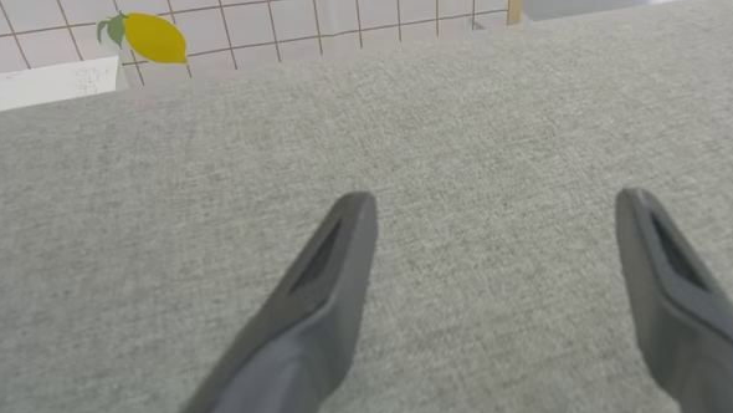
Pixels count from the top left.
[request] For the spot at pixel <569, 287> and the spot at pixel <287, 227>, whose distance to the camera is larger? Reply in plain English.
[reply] That would be the spot at pixel <287, 227>.
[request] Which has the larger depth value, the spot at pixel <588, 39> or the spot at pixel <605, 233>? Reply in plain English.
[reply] Farther: the spot at pixel <588, 39>
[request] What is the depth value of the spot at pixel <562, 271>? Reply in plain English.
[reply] It's roughly 4.6 inches from the lens.
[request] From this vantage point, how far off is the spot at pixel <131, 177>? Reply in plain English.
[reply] Close to 6.3 inches.
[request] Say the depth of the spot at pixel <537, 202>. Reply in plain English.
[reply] It's about 5.3 inches away.
